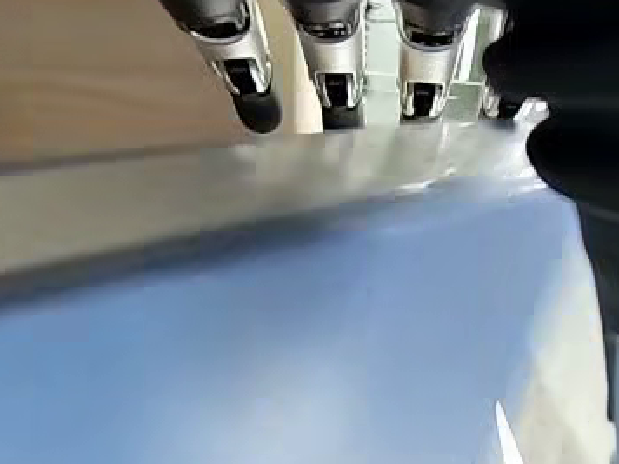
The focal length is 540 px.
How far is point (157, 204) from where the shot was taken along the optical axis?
0.097 m

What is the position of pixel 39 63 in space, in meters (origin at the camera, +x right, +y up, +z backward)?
(-0.094, 0.058, -0.215)

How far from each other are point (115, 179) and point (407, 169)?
5.3 centimetres

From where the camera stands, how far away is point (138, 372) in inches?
3.72

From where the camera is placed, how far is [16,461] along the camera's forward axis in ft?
0.310

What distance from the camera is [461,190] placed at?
0.336 ft

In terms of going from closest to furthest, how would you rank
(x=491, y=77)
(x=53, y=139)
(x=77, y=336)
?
(x=491, y=77) → (x=77, y=336) → (x=53, y=139)

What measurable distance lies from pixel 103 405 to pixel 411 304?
0.060 meters

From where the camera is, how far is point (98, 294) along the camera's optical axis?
0.084 m

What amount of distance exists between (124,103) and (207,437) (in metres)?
0.152

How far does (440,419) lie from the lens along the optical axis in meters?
0.142

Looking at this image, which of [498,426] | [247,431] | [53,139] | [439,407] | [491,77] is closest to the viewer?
[491,77]

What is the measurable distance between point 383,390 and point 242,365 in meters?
0.038

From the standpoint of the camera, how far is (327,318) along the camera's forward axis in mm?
104

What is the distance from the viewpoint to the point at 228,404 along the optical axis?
10.6 cm

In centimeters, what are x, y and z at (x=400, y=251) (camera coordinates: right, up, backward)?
(1.7, -0.3, -9.9)

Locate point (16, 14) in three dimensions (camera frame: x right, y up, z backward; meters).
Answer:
(-0.097, 0.072, -0.208)

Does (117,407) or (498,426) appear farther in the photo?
(498,426)

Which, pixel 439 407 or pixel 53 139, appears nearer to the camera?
pixel 439 407

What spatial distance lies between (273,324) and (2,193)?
0.049 meters

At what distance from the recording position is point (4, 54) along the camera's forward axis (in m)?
0.213

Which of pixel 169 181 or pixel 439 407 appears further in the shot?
pixel 439 407

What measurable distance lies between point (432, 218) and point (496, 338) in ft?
0.185
